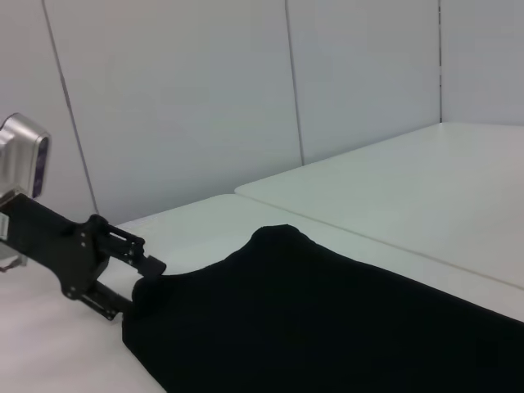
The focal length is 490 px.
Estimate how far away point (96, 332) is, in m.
0.464
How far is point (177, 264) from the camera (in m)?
0.592
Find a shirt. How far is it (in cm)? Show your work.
Pixel: (327, 320)
Endpoints: (130, 309), (486, 309)
Apparent size = 486 − 130 = 356 px
Real size ≈ 32.3 cm
Distance = focal length × real size ÷ apparent size = 490 × 32.3 ÷ 356 = 44.5 cm
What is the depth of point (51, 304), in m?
0.534
